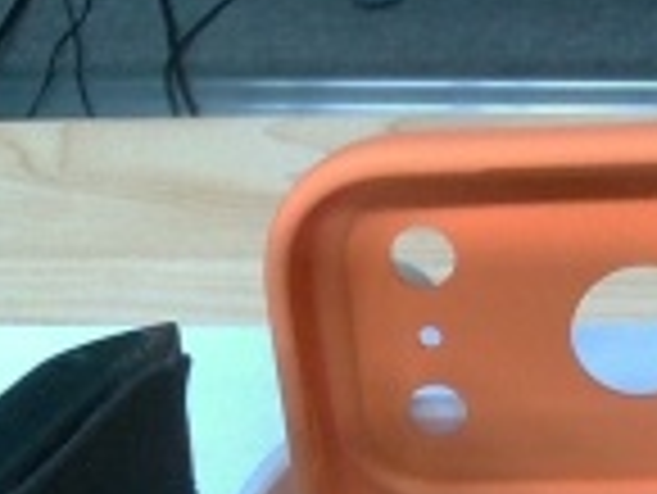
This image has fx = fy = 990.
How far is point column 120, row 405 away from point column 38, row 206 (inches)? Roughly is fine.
~10 in
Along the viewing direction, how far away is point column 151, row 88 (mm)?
About 1334 mm.
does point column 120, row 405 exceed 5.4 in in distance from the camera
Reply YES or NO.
NO
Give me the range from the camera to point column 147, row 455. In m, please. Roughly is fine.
0.08 m from the camera.
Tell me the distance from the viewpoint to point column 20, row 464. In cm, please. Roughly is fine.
Looks like 7 cm.
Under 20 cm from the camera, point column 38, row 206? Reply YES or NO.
NO
